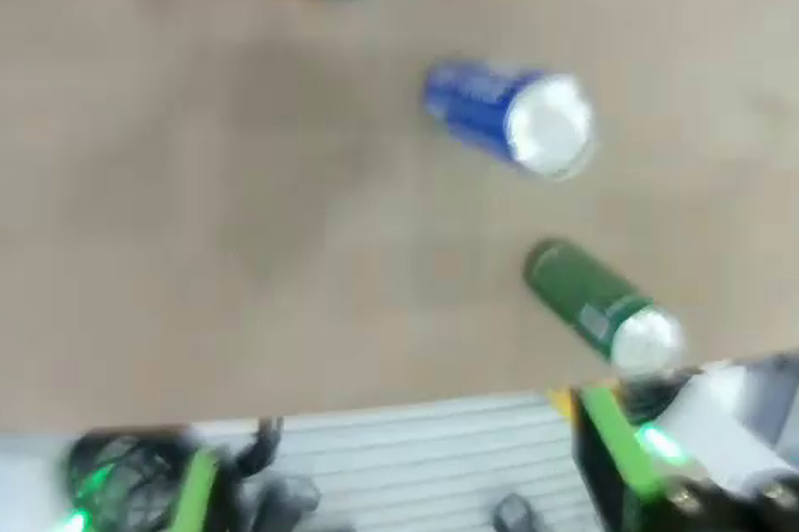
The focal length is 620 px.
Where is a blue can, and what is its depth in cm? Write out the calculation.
Pixel: (508, 120)
Edge pixels: (501, 159), (513, 72)
Apparent span = √((513 - 501)² + (159 - 72)²) = 88 px
Physical span ≈ 4.5 cm
Distance from the camera = focal length × physical span / apparent span = 620 × 4.5 / 88 = 31.7 cm
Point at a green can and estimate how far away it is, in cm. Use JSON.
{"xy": [603, 308], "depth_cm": 38.2}
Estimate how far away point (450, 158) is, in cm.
42.9
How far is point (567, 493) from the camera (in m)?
0.77
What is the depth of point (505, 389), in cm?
51.7
